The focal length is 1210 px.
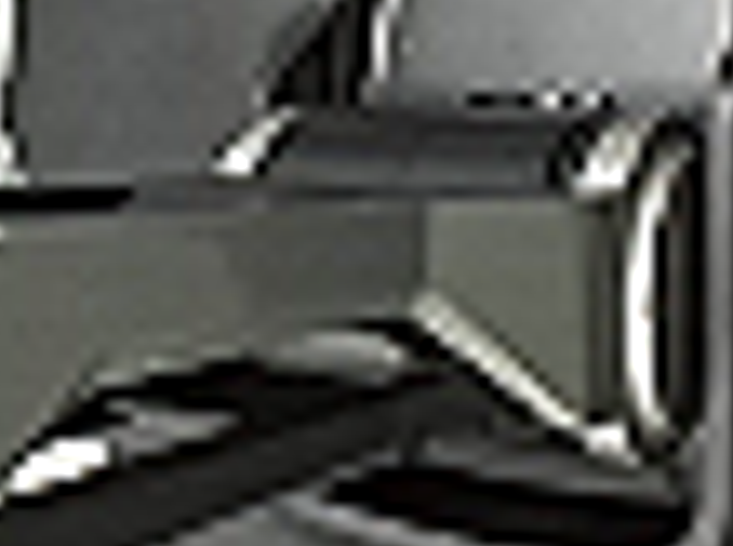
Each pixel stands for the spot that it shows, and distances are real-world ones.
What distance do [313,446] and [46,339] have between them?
0.115m

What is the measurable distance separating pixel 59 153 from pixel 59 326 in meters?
0.450

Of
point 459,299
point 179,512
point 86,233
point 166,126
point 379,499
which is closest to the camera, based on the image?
point 86,233

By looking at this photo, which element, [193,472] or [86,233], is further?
[193,472]

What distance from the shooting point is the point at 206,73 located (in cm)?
59.3

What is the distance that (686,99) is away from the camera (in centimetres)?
46.8

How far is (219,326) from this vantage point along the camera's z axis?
258 mm

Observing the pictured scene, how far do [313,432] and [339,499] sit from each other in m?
0.219

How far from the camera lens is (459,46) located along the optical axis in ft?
1.792

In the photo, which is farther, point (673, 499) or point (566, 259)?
point (673, 499)

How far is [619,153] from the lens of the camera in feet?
1.249

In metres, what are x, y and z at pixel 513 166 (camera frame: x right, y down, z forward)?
(0.049, -0.036, 0.397)

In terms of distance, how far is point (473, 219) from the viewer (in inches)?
13.12

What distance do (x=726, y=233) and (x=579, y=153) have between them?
0.195ft

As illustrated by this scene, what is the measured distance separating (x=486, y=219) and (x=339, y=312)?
65 millimetres

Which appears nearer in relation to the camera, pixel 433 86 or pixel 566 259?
pixel 566 259

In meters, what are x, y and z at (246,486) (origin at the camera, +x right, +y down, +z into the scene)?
(-0.029, 0.051, 0.304)

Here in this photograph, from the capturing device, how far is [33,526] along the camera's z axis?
0.254 m

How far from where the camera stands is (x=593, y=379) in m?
0.372

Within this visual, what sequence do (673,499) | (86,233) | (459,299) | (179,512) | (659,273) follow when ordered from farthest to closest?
(673,499) → (659,273) → (459,299) → (179,512) → (86,233)

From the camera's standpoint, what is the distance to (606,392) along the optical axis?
14.82 inches

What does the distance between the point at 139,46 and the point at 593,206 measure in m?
0.330

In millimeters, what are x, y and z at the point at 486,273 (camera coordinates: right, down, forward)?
(34, 0, 339)
